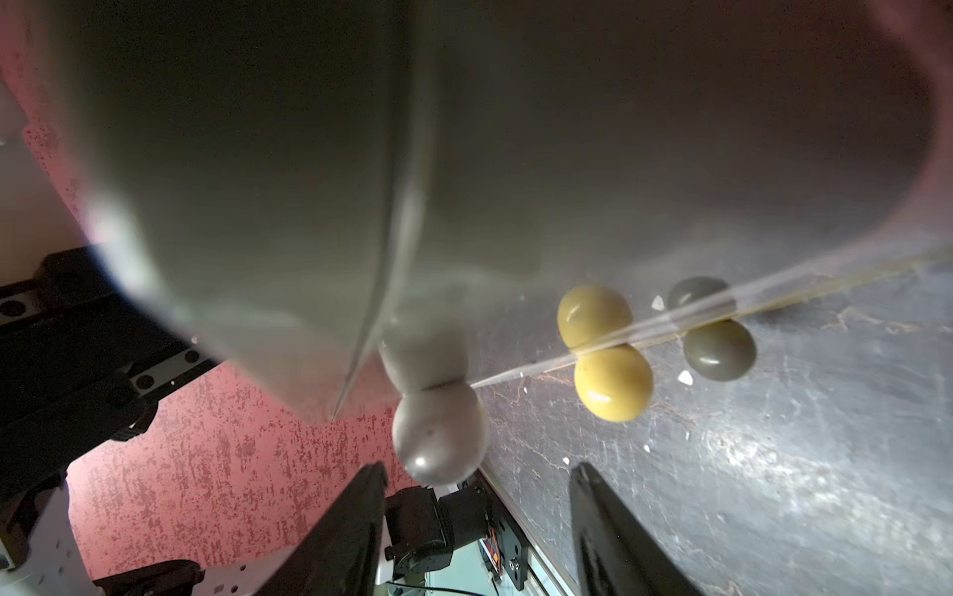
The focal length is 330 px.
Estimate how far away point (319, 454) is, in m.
0.690
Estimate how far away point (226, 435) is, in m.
0.611
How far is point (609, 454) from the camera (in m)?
0.275
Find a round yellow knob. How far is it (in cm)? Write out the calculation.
Pixel: (613, 373)
Opposite edges: (578, 394), (652, 376)
Size in pixels = sqrt((652 - 578)**2 + (394 - 376)**2) = 76 px
Actual size ~ 2.7 cm
Depth = focal length * actual size / size in pixels = 330 * 2.7 / 76 = 11.7 cm
